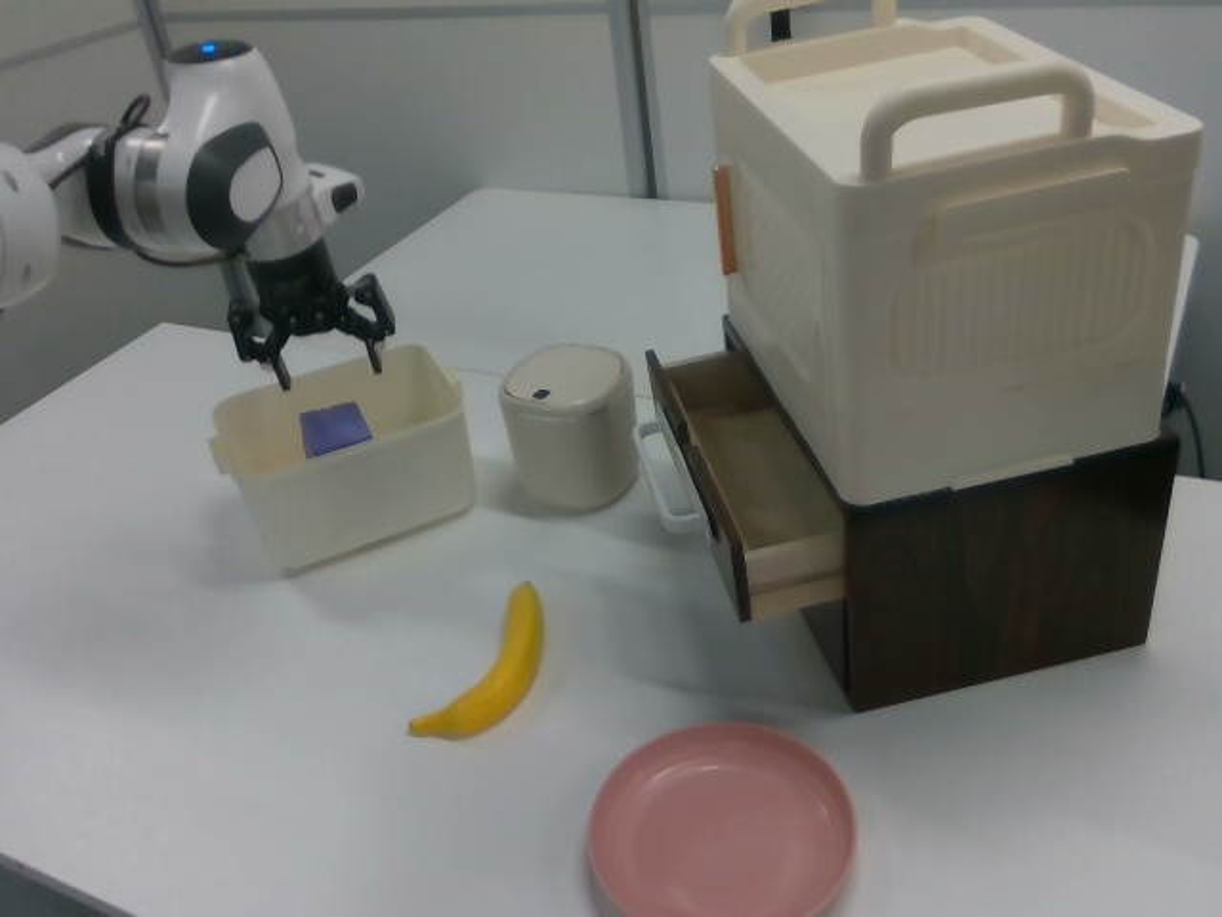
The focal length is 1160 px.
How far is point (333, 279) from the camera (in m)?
1.086
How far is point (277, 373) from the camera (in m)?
1.148
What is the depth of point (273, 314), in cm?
110.1
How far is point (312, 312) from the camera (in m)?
1.106
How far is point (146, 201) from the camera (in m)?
0.888
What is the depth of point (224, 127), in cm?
90.9
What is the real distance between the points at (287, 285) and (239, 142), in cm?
16.9
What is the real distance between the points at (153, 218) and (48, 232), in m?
0.185
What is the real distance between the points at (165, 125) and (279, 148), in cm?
9.9
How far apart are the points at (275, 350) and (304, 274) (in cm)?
11.0
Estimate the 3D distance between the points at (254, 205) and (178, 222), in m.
0.062
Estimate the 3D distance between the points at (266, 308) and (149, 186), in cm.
22.3
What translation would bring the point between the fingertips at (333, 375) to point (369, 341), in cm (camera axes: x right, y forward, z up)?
4.5, -3.7, 3.1
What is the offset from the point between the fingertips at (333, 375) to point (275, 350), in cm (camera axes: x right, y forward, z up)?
-4.5, -4.6, 2.1
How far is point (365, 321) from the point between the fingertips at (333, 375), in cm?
7.0
